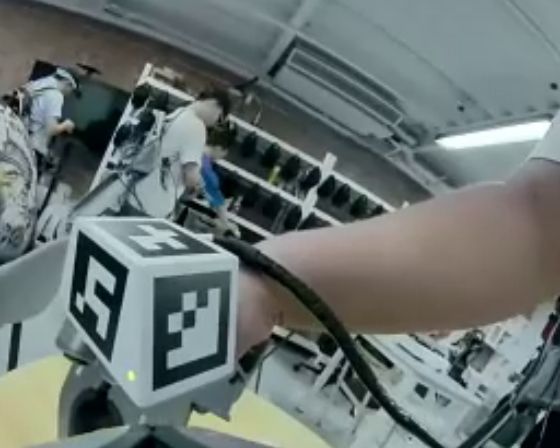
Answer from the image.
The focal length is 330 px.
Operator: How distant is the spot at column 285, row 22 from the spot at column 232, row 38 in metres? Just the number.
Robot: 1.07
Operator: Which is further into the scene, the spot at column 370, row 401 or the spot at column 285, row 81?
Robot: spot at column 285, row 81
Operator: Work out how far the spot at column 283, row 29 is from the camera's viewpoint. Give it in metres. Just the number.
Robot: 3.20
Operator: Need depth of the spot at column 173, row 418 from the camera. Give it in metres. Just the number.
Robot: 0.16
